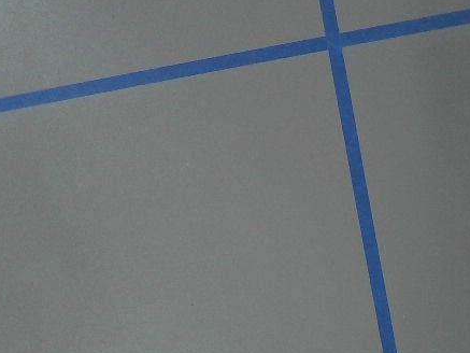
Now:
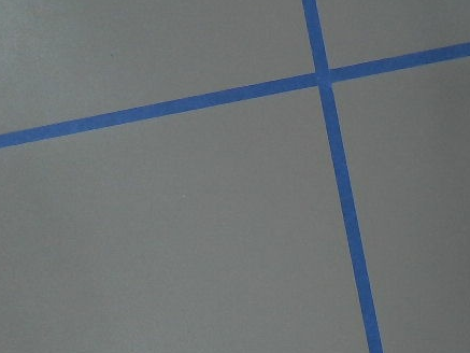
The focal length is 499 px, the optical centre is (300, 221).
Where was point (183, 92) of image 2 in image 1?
[186, 55]
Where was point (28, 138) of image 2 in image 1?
[25, 103]
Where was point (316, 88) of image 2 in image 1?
[326, 54]
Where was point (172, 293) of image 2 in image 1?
[174, 265]
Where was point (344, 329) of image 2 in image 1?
[351, 305]
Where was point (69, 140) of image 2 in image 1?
[68, 105]
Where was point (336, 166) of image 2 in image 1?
[345, 135]
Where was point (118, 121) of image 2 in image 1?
[119, 85]
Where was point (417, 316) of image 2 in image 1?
[427, 293]
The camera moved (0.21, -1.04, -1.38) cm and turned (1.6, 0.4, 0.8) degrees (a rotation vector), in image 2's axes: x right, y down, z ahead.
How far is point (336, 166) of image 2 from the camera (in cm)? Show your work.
Match in image 1: (345, 135)
Lens distortion: small
Corrected for the turn = (345, 135) rotated by (-1.6, -0.4, -0.8) degrees = (340, 149)
Disparity in y = 149 - 166 = -17 px
Pixels from centre = 149 - 221 = -72 px
Depth = (focal length × move down - pixels from centre × move ahead) / disparity = (499 × (-1.04) - (-72) × (-1.38)) / (-17) = (-518.96 - 99.36) / (-17) = -618.32 / (-17) = 36.4 cm
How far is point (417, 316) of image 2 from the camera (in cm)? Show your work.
Match in image 1: (427, 293)
Lens distortion: small
Corrected for the turn = (427, 293) rotated by (-1.6, -0.4, -0.8) degrees = (425, 305)
Disparity in y = 305 - 316 = -11 px
Pixels from centre = 305 - 221 = 84 px
Depth = (focal length × move down - pixels from centre × move ahead) / disparity = (499 × (-1.04) - 84 × (-1.38)) / (-11) = (-518.96 - (-115.92)) / (-11) = -403.04 / (-11) = 36.6 cm
